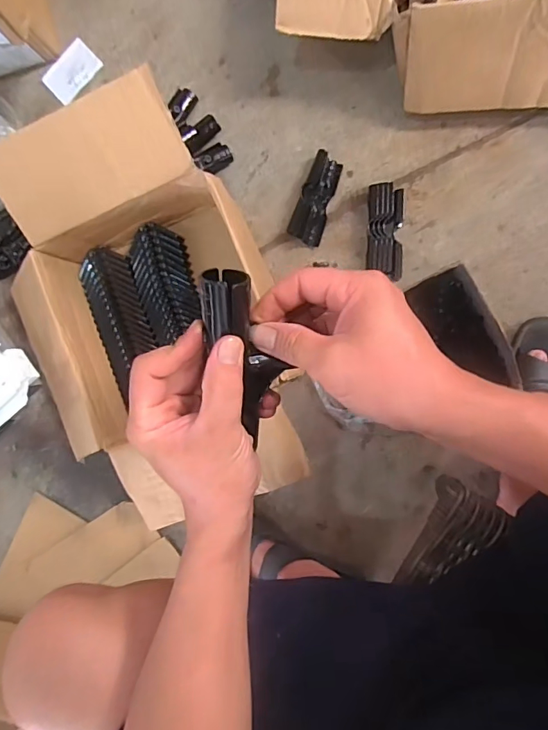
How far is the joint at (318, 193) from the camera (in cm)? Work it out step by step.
Edge pixels: (327, 153), (296, 239)
Real size ~ 14.2 cm
Size in pixels = sqrt((327 - 296)**2 + (239 - 153)**2) = 91 px
Focal length ~ 470 px
Distance = focal length * real size / size in pixels = 470 * 14.2 / 91 = 73.3 cm
